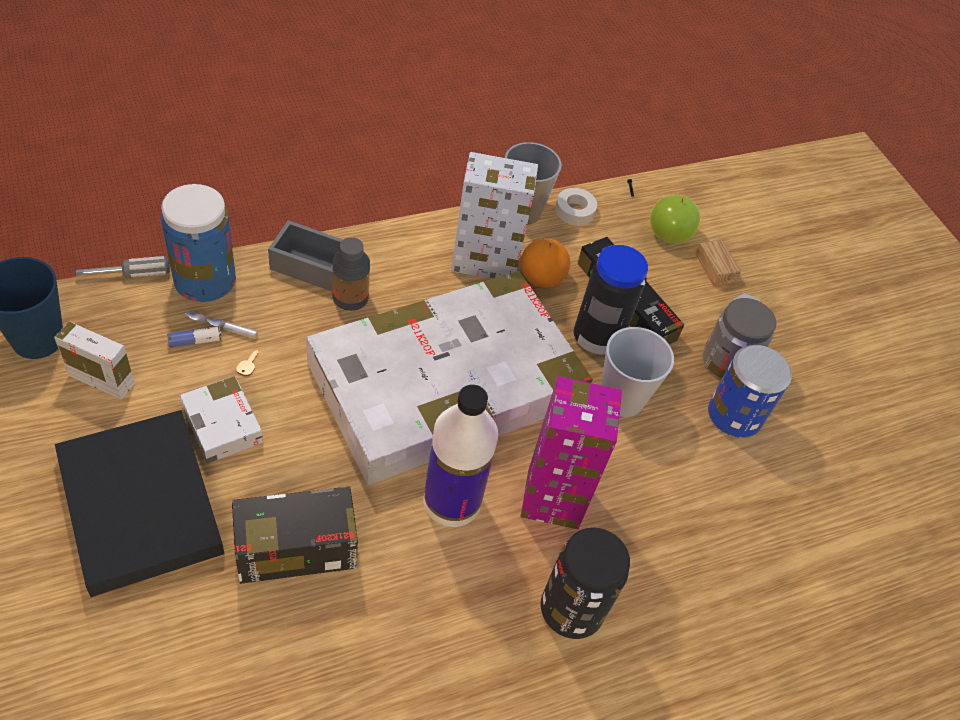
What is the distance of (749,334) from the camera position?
124.5 cm

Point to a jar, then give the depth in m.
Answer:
[610, 296], 1.223 m

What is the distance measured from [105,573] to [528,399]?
1.688 feet

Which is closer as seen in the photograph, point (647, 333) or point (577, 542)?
point (577, 542)

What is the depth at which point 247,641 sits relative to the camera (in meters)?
1.034

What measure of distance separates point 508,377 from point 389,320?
170mm

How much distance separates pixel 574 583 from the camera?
0.984m

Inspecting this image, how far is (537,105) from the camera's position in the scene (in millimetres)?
2762

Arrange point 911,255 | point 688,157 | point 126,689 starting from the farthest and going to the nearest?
point 688,157, point 911,255, point 126,689

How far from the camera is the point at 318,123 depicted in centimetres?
260.7

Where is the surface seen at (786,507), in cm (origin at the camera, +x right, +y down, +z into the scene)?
(38.1, 18.3, 121.3)

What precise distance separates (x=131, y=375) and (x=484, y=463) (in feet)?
1.521

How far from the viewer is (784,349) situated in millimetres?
1368

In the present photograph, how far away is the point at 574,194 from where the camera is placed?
147.7cm

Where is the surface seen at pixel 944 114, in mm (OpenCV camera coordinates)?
(1412, -746, 2969)

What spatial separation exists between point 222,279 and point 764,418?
719 mm

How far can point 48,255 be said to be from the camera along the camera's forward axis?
2.231 m

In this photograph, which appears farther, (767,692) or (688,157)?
(688,157)
